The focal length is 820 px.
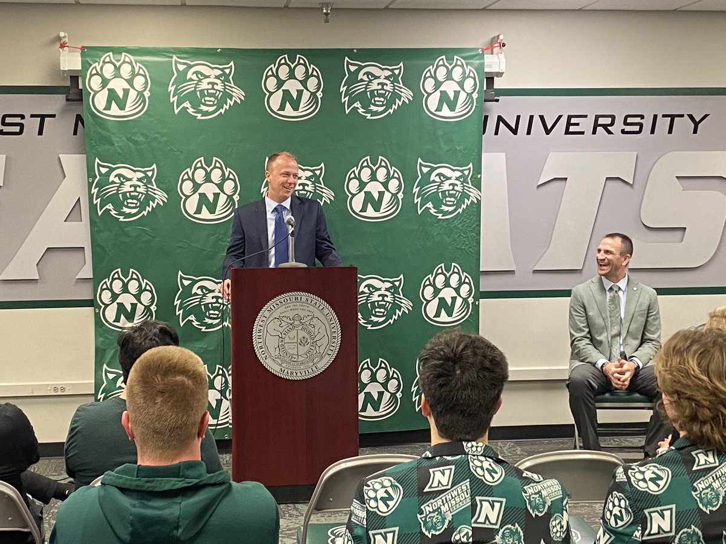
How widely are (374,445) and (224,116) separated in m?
2.37

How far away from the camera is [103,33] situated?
5.16 metres

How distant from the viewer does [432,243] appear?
5375mm

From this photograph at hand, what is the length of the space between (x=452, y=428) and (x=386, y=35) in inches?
164

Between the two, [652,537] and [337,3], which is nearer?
[652,537]

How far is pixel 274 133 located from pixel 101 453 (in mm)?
3047

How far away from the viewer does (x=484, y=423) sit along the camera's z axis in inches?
66.9

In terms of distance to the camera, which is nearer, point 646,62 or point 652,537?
point 652,537

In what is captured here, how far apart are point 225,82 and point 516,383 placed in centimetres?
280

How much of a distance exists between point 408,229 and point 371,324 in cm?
67

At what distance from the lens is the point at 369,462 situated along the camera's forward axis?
232cm

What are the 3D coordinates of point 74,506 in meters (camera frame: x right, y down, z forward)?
(-0.56, 0.46, 1.59)

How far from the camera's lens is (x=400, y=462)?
2.27m

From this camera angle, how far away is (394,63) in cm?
528

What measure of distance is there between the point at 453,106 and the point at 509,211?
0.82 meters

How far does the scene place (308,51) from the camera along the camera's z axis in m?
5.24

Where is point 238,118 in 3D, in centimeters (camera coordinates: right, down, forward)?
(-79, -97, 520)

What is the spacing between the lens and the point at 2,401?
5250 millimetres

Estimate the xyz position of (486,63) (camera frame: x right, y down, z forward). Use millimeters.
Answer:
(804, -1364, 5359)

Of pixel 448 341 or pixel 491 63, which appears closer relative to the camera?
pixel 448 341

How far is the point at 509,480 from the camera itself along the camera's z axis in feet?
5.20
